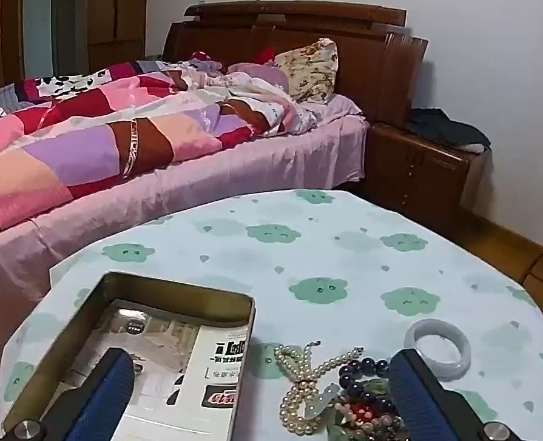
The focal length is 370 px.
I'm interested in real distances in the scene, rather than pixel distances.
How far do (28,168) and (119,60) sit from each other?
287.5 centimetres

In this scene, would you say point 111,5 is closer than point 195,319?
No

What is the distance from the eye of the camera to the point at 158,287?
0.338 m

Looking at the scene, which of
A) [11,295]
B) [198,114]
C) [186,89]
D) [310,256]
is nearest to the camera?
[310,256]

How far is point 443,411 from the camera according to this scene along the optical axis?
7.4cm

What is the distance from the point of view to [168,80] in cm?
149.0

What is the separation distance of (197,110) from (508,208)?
1.598m

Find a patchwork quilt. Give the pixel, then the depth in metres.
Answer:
(62, 161), 0.838 metres

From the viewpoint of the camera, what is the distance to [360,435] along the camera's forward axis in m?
0.221

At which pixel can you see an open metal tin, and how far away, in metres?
(159,391), 0.269 metres

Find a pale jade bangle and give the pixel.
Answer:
(438, 350)

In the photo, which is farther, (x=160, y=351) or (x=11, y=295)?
(x=11, y=295)

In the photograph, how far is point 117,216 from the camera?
898 millimetres

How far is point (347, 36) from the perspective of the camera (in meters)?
1.801

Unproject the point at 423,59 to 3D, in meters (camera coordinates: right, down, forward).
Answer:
(0.764, -0.827, 1.657)

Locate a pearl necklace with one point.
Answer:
(298,391)

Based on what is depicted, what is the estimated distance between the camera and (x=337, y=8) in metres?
1.827

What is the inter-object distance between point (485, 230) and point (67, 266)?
6.508ft

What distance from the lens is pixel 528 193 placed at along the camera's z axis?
1.594 m

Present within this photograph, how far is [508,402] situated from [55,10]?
431.9 cm

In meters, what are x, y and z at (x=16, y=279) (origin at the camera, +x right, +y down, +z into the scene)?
(-0.586, 0.125, 0.707)
